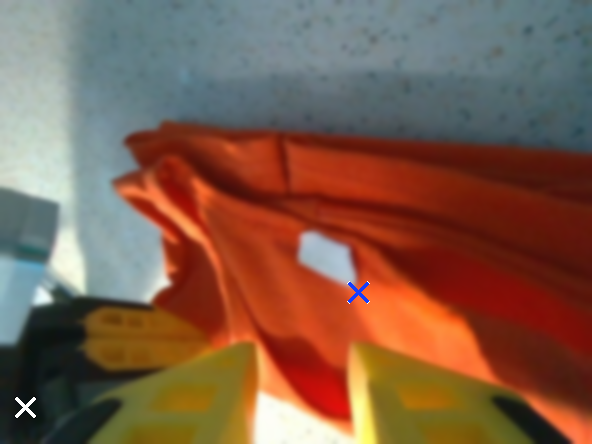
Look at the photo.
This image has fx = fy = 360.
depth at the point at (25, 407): 5.2 inches
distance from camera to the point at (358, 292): 5.1 inches
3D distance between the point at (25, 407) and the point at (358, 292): 5.1 inches
